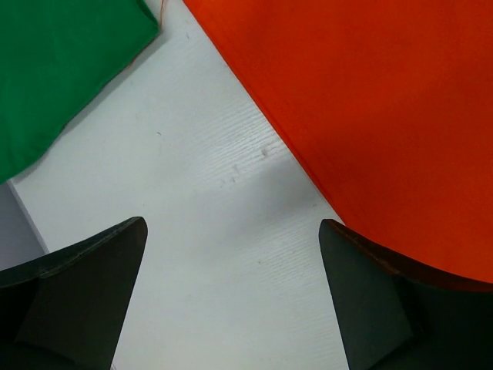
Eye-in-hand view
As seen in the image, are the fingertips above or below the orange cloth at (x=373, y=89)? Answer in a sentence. The fingertips appear below the orange cloth at (x=373, y=89) in the image.
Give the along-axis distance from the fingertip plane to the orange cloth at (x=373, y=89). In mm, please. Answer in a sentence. The orange cloth at (x=373, y=89) lies ahead of the gripper tips, along the gripper axis, by 125 millimeters.
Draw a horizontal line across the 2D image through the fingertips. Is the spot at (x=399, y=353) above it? No.
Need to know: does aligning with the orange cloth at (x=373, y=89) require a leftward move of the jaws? No
